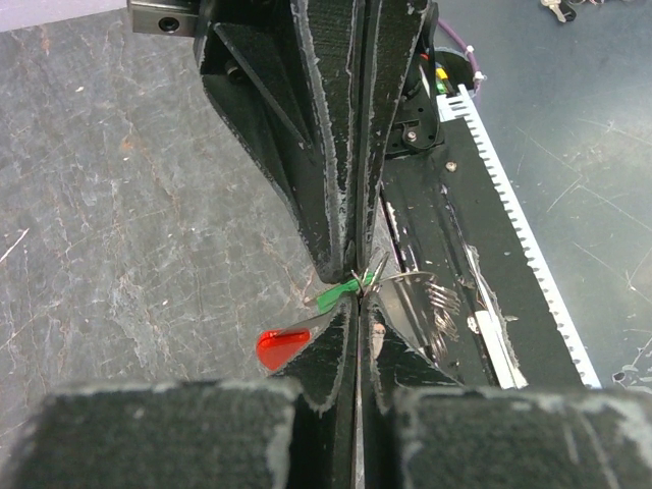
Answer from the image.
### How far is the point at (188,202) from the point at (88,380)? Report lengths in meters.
about 0.192 meters

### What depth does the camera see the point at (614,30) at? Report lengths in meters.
about 0.513 meters

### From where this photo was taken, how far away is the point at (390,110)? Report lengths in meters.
about 0.115 meters

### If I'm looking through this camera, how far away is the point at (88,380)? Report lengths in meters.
about 0.407 meters

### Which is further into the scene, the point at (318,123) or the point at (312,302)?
the point at (312,302)

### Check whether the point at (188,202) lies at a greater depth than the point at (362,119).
yes

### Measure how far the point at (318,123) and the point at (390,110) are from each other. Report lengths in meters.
about 0.020 meters

